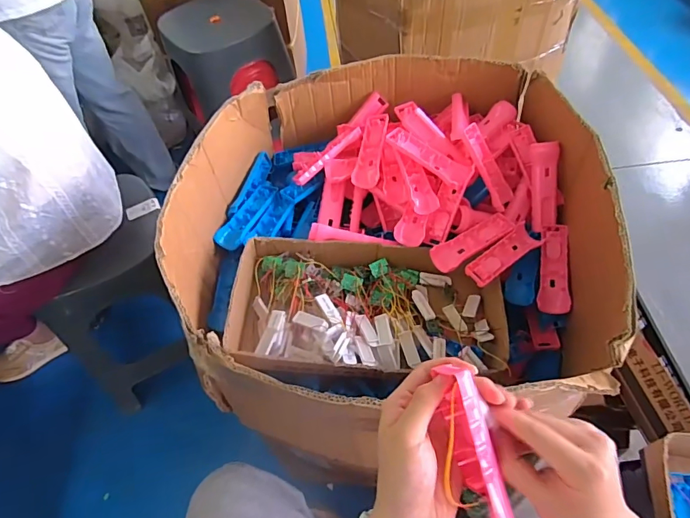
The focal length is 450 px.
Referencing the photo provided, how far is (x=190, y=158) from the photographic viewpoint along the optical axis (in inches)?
28.16

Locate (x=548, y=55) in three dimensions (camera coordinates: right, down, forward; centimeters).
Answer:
(62.9, -62.7, 134.9)

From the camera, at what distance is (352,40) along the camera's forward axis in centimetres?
134.2

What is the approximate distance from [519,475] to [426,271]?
0.47 meters

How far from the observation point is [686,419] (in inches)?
31.09

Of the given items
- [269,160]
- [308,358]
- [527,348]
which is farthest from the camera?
[269,160]

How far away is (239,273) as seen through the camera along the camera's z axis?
73.2 cm

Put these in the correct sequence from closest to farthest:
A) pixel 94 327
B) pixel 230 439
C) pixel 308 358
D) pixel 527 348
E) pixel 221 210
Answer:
pixel 308 358 → pixel 527 348 → pixel 221 210 → pixel 230 439 → pixel 94 327

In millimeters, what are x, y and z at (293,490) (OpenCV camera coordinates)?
(-84, 381, 736)

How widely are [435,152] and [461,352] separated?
0.35 metres

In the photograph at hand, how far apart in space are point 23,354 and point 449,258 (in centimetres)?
129.4

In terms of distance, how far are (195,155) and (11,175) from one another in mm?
286

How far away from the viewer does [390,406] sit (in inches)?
13.88

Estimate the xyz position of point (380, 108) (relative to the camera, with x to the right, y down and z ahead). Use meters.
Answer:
(0.074, -0.308, 0.909)

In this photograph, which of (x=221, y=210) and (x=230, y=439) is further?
(x=230, y=439)

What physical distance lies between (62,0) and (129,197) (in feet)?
1.84

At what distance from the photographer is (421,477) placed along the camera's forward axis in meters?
0.31

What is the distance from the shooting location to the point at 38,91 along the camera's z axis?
2.638ft

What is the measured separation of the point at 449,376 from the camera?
12.94 inches

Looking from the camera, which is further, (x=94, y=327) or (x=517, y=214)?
(x=94, y=327)

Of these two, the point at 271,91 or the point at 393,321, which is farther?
the point at 271,91

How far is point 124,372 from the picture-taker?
1239 millimetres

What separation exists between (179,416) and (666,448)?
1146 millimetres
